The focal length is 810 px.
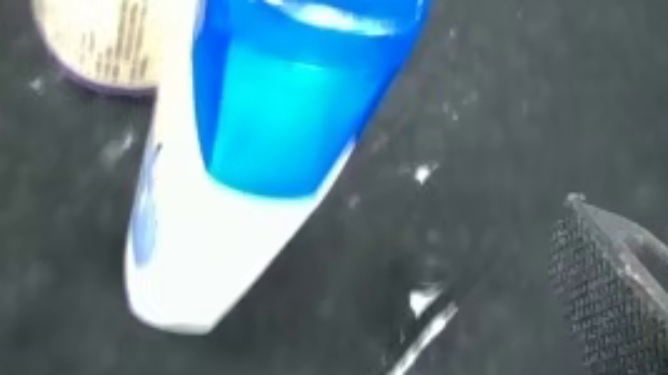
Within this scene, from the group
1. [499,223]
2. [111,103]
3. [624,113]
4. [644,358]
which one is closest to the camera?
[644,358]

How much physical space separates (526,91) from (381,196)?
74 mm

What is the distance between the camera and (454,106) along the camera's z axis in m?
0.31

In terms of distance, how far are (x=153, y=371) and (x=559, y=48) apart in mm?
198

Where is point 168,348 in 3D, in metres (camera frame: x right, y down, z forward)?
(-0.052, 0.050, 0.246)

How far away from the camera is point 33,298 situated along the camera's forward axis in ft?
0.78

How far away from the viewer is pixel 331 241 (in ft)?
0.91

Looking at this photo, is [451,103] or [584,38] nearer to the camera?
[451,103]

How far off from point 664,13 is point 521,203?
0.11 metres

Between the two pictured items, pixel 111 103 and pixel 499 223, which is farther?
pixel 499 223

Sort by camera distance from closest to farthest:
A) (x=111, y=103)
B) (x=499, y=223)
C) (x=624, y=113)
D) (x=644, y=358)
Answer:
(x=644, y=358) < (x=111, y=103) < (x=499, y=223) < (x=624, y=113)

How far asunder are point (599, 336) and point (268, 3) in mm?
63

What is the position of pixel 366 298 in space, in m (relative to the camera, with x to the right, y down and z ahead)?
(0.010, 0.037, 0.273)

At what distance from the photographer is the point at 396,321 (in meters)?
0.27

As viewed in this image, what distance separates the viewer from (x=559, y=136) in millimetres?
319

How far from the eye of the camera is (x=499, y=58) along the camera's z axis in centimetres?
32.3

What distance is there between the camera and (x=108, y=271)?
0.25 meters

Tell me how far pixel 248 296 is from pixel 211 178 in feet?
0.44

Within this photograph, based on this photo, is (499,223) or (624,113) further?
(624,113)

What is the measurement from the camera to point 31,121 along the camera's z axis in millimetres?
257

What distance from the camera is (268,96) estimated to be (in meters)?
0.12

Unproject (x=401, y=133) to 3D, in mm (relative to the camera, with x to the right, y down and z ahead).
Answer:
(22, -18, 299)

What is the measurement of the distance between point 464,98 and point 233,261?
0.17 meters
